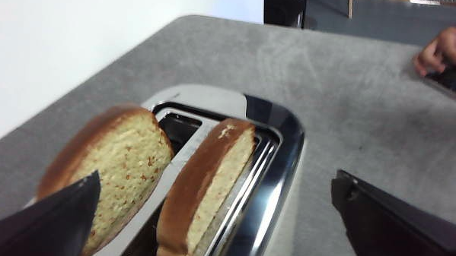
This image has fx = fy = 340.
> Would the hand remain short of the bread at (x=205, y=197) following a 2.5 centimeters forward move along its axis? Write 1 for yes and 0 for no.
1
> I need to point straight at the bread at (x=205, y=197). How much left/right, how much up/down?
0.7 centimeters left, 3.9 centimeters down
